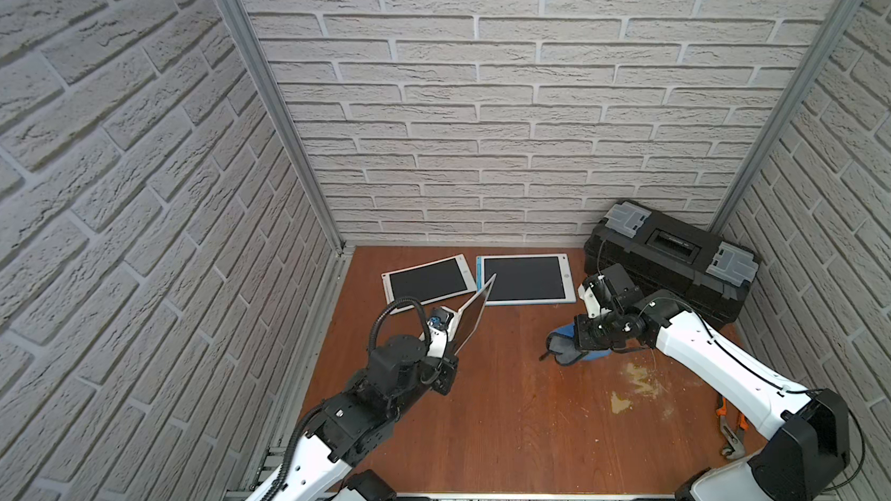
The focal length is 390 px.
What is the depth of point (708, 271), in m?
0.935
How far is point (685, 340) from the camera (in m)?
0.526
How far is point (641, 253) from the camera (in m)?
0.989
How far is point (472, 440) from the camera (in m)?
0.857
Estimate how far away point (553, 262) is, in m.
1.191
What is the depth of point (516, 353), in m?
0.995
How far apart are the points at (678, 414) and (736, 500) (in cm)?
33.6
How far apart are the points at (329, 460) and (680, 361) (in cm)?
48.2
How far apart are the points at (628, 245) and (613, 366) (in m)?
0.313
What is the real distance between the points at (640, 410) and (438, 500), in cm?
48.8
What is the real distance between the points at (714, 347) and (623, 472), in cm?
43.7
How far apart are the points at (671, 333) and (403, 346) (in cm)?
37.3
